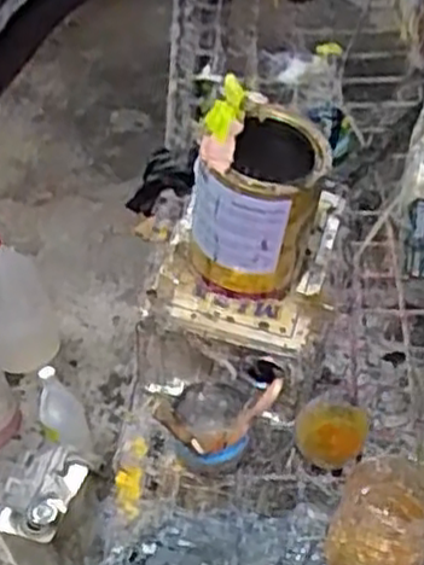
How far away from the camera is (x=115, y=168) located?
274.0 cm

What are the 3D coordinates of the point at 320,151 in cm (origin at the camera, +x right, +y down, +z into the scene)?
(9.4, -10.8, 72.6)

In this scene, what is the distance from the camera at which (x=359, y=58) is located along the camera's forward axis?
1266 mm

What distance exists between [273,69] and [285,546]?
863mm

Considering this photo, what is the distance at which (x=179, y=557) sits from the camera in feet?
2.124

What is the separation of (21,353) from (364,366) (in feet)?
3.892

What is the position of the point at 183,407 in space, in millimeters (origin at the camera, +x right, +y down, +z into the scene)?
(-28, 122, 780)

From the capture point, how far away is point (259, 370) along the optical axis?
0.737 meters

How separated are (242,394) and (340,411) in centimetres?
9.4

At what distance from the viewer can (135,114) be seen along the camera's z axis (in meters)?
2.844

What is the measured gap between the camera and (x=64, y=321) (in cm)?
207.4

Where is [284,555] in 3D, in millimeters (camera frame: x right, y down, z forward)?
(61, 230, 654)

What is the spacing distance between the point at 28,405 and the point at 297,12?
104.1 centimetres

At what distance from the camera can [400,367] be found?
0.836m

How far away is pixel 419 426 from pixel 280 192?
298 mm

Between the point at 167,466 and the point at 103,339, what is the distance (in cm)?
129.3

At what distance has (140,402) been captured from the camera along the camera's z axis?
811mm

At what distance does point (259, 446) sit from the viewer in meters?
0.748
